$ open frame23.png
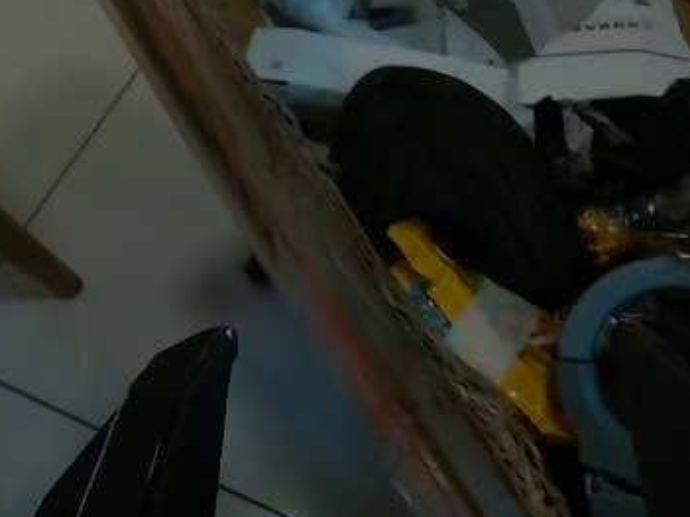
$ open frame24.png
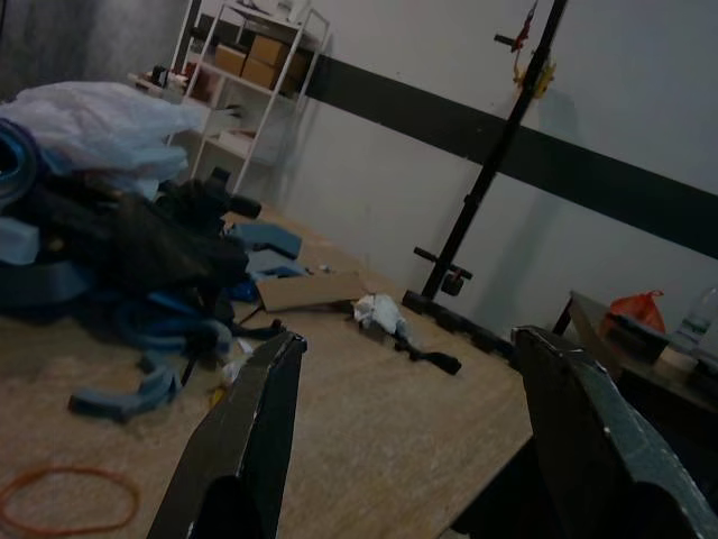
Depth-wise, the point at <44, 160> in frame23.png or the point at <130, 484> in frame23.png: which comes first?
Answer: the point at <130, 484> in frame23.png
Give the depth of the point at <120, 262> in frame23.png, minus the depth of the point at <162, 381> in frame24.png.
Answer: 59.2 cm
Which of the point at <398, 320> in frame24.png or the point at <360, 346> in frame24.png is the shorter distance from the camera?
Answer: the point at <360, 346> in frame24.png
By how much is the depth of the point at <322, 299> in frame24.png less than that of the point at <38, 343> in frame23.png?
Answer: 32.0 cm
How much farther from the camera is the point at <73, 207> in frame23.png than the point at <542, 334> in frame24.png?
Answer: 78.9 cm
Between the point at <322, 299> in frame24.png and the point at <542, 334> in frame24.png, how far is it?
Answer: around 42.4 cm
